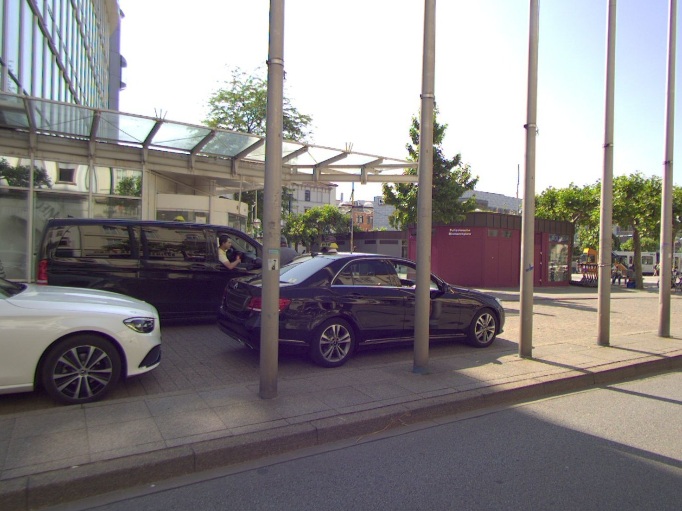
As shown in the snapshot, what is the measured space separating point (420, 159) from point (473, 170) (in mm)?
13556

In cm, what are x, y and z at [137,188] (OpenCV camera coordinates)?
(-574, -180, 1275)

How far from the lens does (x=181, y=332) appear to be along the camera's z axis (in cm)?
739

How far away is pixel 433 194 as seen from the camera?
17622mm

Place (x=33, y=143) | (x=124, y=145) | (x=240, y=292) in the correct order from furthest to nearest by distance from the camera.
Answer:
1. (x=124, y=145)
2. (x=33, y=143)
3. (x=240, y=292)

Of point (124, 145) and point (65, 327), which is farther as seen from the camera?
point (124, 145)

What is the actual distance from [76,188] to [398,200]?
11.3m

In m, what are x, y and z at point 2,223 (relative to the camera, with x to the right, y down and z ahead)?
(-8.57, -0.77, 11.43)

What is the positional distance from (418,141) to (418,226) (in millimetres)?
976

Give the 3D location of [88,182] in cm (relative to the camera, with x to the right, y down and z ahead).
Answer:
(-672, -186, 1202)

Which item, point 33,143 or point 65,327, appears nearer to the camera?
point 65,327

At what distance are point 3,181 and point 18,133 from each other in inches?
47.8

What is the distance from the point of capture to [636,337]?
8081 mm

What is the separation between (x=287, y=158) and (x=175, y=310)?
832cm

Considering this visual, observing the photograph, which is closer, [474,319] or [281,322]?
[281,322]

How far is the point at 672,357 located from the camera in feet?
23.1

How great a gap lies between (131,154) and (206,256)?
629cm

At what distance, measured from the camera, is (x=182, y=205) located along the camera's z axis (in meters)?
13.5

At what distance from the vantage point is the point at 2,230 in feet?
37.5

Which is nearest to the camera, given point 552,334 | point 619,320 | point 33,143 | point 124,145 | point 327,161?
point 552,334

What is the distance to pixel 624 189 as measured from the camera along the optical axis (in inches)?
952

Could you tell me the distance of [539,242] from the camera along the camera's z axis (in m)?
23.3

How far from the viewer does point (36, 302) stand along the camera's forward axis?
4.20 meters
